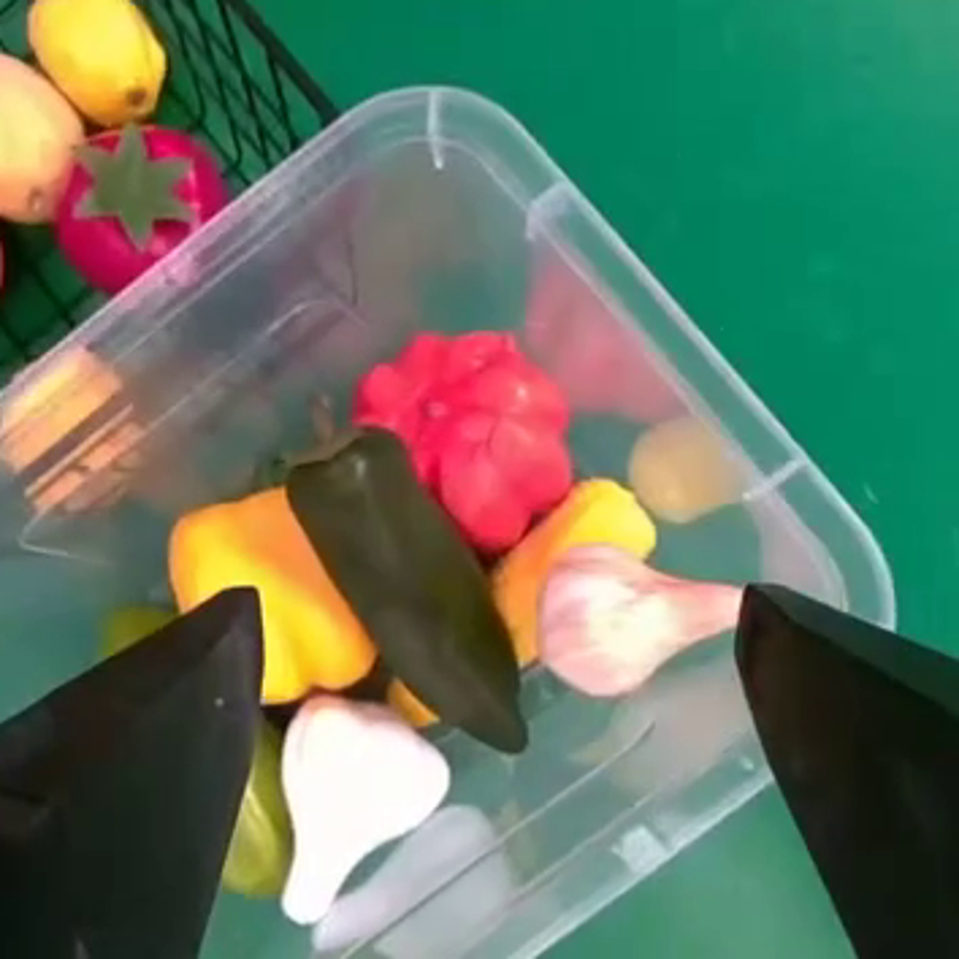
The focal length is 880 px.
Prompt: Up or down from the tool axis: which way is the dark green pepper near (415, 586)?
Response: The gripper should go down.

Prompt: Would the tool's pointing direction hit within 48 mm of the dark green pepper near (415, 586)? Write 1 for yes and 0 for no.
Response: 0

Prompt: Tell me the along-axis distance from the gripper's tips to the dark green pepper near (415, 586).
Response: 4.8 in from the fingertips.

